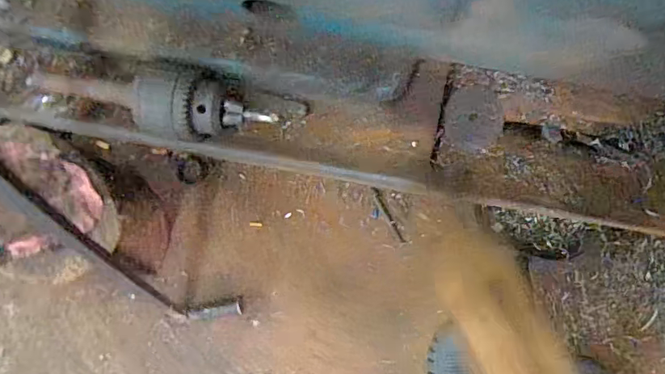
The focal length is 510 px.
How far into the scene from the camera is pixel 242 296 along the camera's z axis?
3.585 feet

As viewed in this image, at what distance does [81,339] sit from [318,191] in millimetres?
602

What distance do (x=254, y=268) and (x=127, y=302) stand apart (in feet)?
0.909

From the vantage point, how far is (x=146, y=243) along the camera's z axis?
1075mm

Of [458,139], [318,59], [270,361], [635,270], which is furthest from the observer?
[270,361]

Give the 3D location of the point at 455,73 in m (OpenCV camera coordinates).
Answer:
(0.188, -0.173, 0.764)

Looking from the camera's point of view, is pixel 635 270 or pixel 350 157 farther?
pixel 635 270

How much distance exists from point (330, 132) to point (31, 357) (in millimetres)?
911

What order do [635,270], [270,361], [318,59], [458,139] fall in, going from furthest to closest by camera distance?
[270,361]
[635,270]
[458,139]
[318,59]

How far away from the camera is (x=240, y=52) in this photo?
2.113 ft

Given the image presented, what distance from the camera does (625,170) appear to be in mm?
760

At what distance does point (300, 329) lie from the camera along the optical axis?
1117mm

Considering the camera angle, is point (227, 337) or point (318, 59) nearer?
point (318, 59)

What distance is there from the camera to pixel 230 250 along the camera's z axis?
43.39 inches

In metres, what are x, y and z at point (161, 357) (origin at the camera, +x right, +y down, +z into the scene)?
(-0.361, 0.363, 1.101)

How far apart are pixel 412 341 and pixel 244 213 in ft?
1.544

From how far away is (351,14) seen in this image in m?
0.652

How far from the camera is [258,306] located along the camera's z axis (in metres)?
1.101

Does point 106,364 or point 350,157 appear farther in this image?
point 106,364

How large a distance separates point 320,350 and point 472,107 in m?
0.651

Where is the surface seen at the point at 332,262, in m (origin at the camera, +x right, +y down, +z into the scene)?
(0.001, 0.167, 1.110)

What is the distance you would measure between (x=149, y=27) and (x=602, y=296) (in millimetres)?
944

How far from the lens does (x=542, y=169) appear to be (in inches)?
31.19
